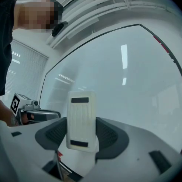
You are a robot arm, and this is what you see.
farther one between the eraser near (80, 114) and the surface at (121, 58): surface at (121, 58)
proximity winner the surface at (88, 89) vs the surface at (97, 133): surface at (97, 133)
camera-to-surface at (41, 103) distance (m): 0.519
